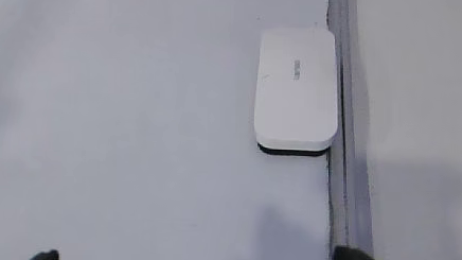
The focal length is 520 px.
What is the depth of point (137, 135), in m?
0.428
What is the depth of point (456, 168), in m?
0.395
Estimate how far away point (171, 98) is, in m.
0.452
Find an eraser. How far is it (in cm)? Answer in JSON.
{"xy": [296, 101], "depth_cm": 40.5}
